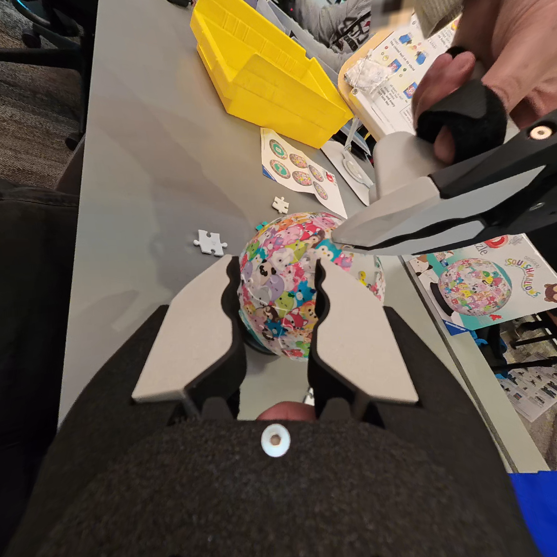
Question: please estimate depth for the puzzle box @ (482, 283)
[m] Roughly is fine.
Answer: Roughly 0.47 m.

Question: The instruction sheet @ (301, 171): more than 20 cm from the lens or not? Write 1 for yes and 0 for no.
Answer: 1

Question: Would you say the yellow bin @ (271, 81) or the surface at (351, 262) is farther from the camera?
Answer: I'd go with the yellow bin @ (271, 81).

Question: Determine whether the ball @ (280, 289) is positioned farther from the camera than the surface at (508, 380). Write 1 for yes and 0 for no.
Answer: 0

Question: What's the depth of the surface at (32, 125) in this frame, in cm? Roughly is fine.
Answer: Roughly 93 cm.

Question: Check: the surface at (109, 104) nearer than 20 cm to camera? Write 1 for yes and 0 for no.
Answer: 0

